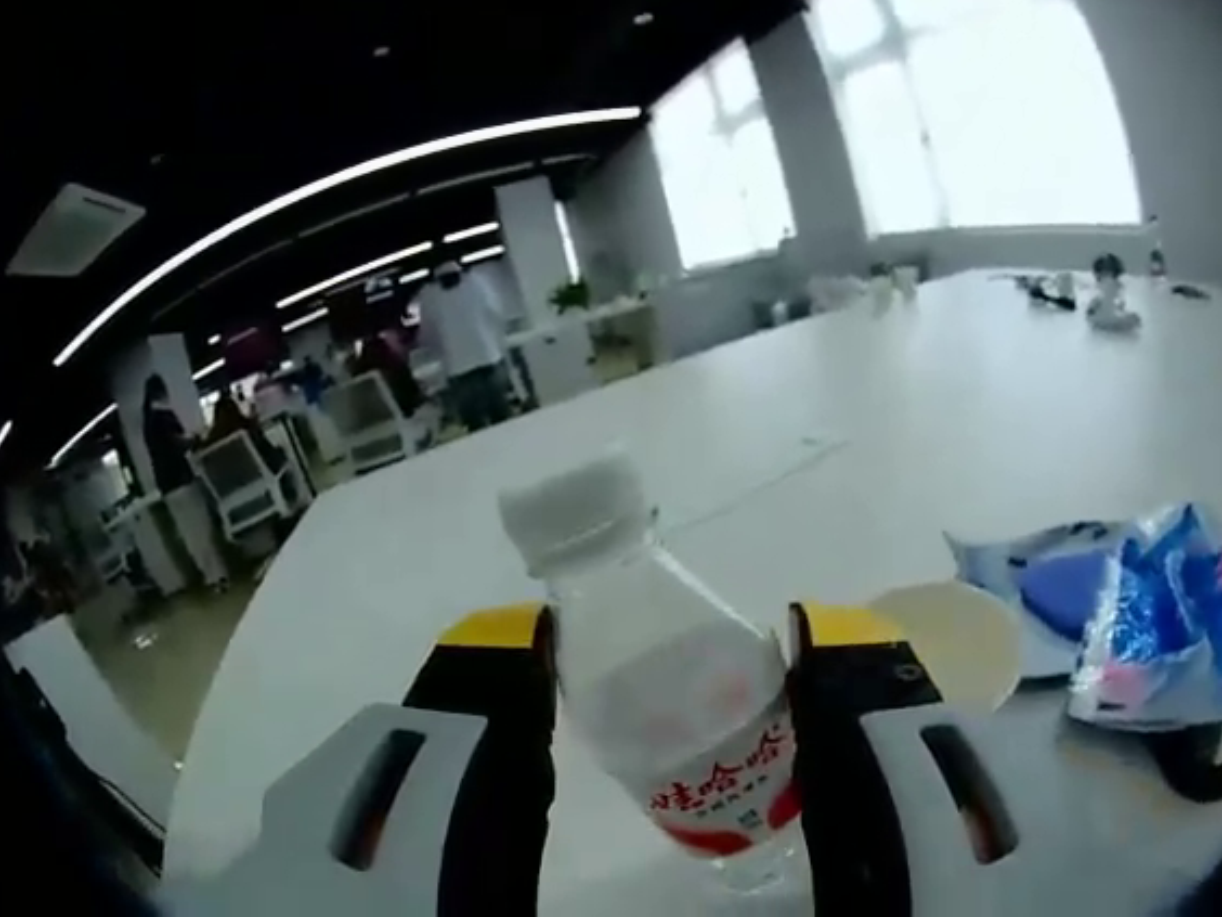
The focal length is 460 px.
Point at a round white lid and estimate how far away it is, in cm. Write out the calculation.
Position in the image: (583, 510)
Endpoints: (512, 537), (642, 489)
Size in the image = √((642 - 512)² + (537 - 489)²) = 139 px
Real size ≈ 3.1 cm
Depth = focal length × real size / size in the image = 460 × 3.1 / 139 = 10.3 cm
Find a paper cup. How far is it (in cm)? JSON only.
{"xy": [960, 629], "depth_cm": 12.6}
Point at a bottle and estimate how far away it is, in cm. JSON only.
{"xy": [670, 679], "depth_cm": 8.5}
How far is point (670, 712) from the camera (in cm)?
8.2
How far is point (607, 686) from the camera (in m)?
0.085
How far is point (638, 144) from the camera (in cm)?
437.1
